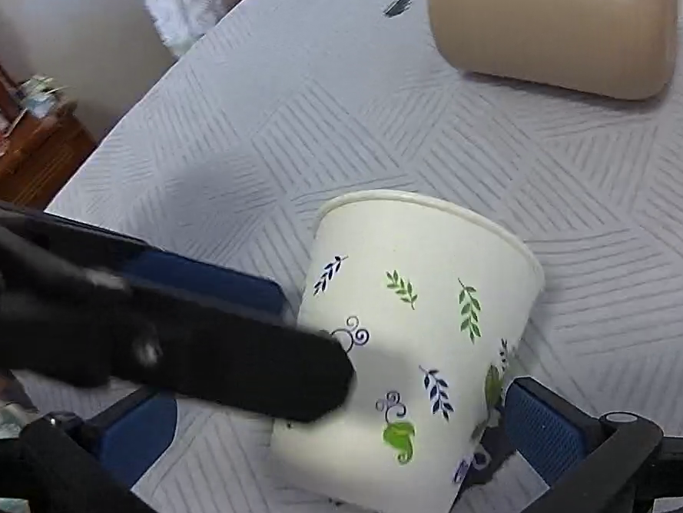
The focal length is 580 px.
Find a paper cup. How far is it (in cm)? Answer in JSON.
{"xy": [428, 293], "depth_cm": 13.9}
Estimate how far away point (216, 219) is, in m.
0.275
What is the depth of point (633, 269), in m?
0.180
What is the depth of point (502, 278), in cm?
14.6
